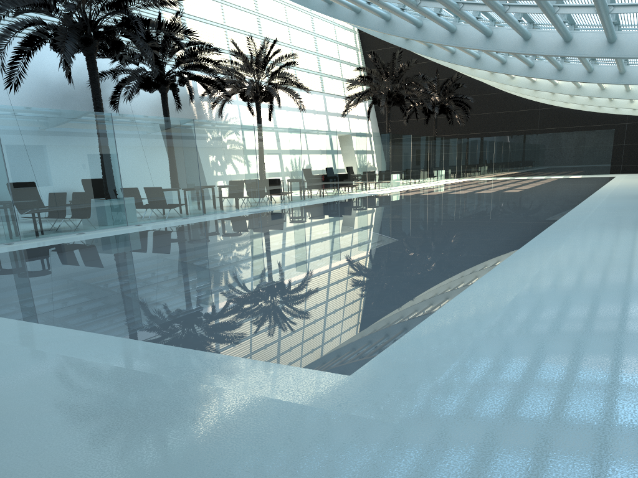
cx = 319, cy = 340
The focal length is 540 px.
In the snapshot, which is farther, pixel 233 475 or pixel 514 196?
pixel 514 196

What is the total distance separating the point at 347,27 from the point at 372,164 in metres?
18.8

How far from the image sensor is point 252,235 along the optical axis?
11043 millimetres

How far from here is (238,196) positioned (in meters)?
17.3

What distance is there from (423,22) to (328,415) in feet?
49.0

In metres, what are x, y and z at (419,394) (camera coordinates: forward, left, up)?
(3.08, -0.57, -0.31)

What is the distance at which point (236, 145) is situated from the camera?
55.5 feet

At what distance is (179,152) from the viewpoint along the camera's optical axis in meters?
14.9

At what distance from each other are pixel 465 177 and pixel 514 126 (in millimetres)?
4468

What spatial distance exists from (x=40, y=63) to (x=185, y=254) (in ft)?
47.4

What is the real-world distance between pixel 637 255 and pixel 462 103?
33.0 metres

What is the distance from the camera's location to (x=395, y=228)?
1116 cm

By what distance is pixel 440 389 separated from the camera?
10.1ft

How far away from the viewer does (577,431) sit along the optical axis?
2561 millimetres

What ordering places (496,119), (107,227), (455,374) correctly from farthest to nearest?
(496,119) → (107,227) → (455,374)

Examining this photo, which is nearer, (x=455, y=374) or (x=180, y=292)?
(x=455, y=374)

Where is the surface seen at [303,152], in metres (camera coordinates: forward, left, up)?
(20.27, 0.57, 7.01)

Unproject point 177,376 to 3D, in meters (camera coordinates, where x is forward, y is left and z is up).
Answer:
(3.52, 0.92, -0.24)

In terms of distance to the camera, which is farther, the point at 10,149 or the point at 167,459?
the point at 10,149

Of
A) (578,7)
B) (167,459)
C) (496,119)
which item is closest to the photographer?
(167,459)

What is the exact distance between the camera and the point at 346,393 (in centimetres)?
317

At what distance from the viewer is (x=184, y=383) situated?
3339 mm

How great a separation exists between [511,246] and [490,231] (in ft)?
6.36
